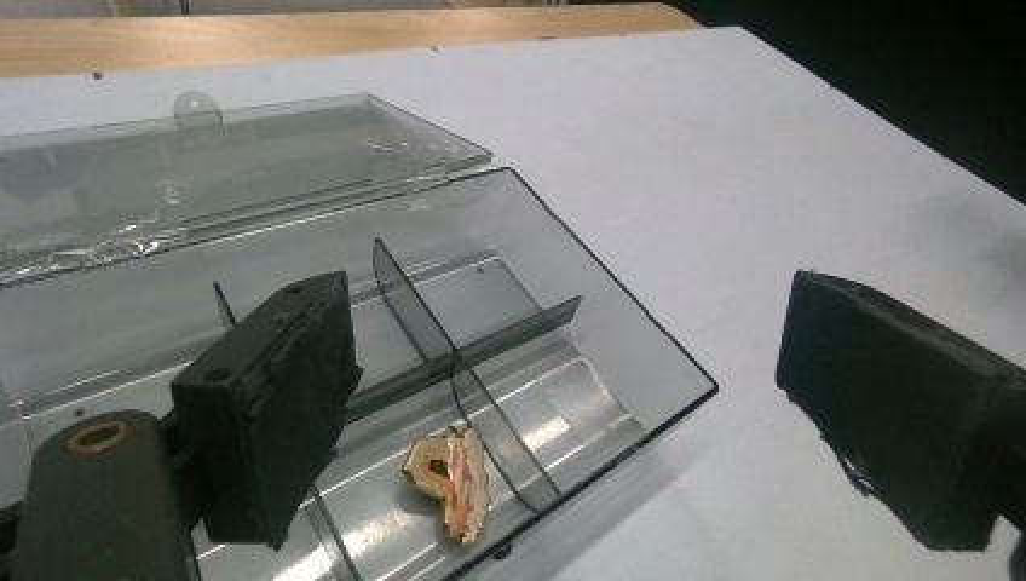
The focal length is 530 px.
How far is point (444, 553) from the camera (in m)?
0.160
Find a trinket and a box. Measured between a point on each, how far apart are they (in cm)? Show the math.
Trinket: at (448, 478), depth ≈ 16.8 cm
Box: at (630, 352), depth ≈ 20.0 cm
Difference across the image ≈ 7.5 cm
Depth difference = 20.0 − 16.8 = 3.2 cm
Distance = √(difference across the image² + depth difference²) = √(7.5² + 3.2²) = 8.2 cm
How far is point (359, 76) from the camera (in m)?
0.330
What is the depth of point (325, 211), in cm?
18.6
